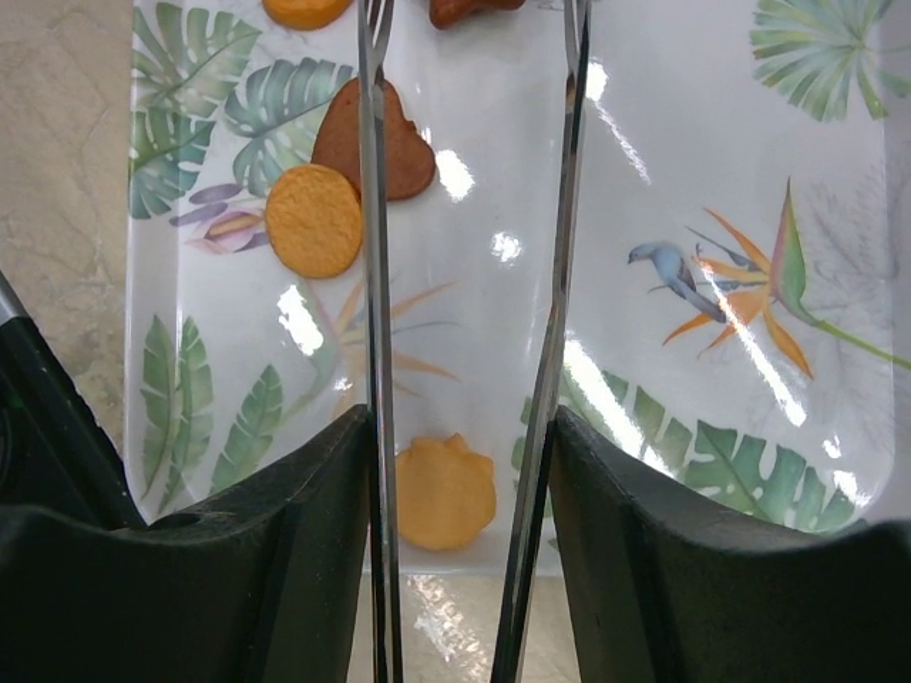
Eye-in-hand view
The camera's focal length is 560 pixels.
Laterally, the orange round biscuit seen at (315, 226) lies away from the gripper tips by 5.7 cm left.
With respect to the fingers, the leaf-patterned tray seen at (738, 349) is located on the right.
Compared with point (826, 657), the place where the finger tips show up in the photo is higher.
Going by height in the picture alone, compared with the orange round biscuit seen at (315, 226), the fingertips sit lower.
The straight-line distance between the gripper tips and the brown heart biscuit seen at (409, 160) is 11.4 cm.
